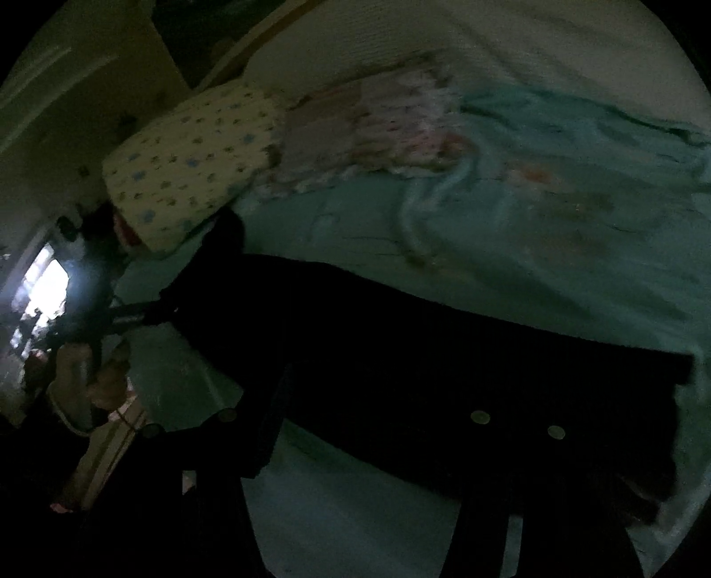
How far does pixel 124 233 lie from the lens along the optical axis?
48.6cm

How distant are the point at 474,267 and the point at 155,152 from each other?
72.1 centimetres

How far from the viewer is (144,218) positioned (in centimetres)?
45.5

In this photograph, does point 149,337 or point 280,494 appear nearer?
point 280,494

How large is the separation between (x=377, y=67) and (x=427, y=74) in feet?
0.34

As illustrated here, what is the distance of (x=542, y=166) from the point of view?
11.42 inches

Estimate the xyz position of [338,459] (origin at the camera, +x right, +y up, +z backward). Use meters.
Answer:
(-0.012, -0.118, -0.172)

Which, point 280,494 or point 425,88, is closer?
point 280,494

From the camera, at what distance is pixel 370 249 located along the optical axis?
12.72 inches

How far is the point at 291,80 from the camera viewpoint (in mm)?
519

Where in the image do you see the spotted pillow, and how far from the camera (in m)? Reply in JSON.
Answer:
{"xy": [191, 165], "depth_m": 0.507}

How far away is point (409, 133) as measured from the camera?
392 mm

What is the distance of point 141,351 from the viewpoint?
36.2cm

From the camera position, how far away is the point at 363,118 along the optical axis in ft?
1.39

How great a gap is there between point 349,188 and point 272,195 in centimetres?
21.0

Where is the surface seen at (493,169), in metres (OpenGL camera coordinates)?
(0.198, 0.181, -0.328)

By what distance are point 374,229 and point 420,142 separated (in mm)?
193

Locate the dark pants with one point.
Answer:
[422, 365]

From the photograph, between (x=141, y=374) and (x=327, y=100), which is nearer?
(x=141, y=374)
